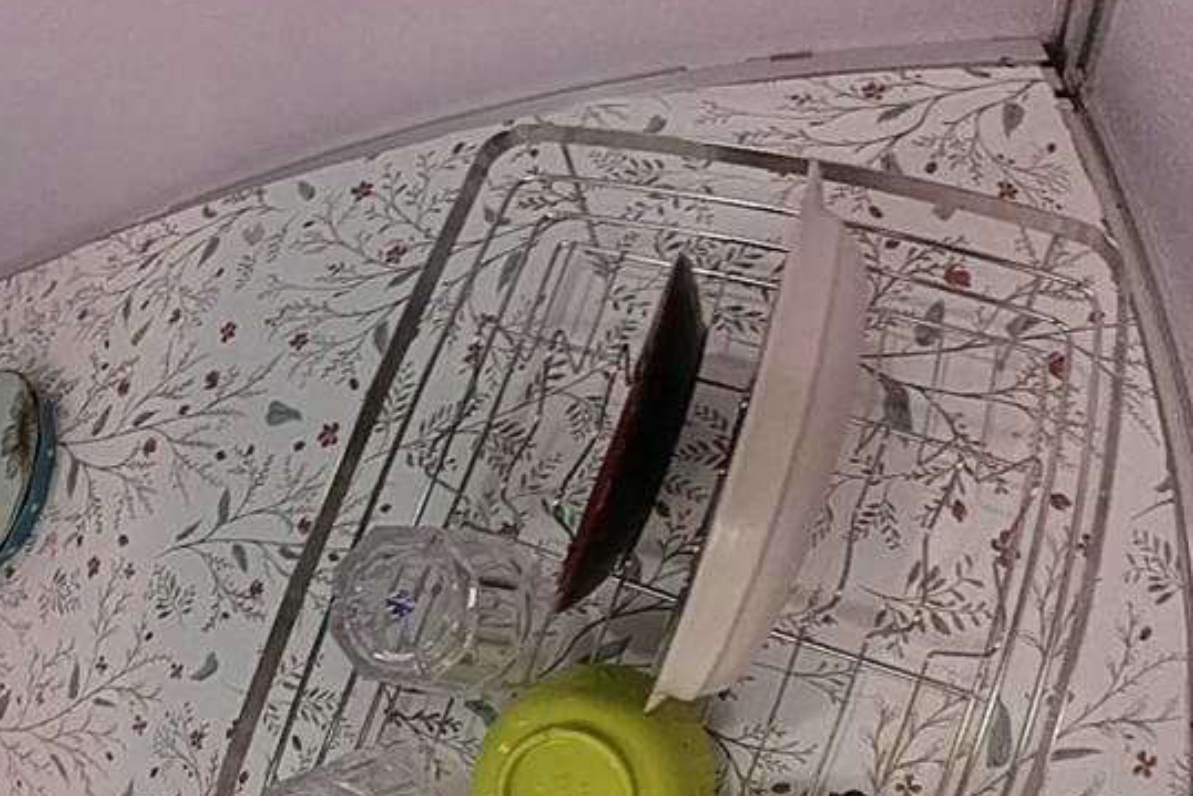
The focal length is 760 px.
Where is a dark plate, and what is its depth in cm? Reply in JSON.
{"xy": [668, 369], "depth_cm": 24.9}
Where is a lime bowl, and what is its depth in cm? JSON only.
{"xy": [595, 790], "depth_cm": 28.2}
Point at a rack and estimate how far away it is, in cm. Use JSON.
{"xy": [910, 679], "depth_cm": 31.0}
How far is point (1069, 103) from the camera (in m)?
0.348
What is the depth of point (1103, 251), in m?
0.319
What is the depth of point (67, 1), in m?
0.406
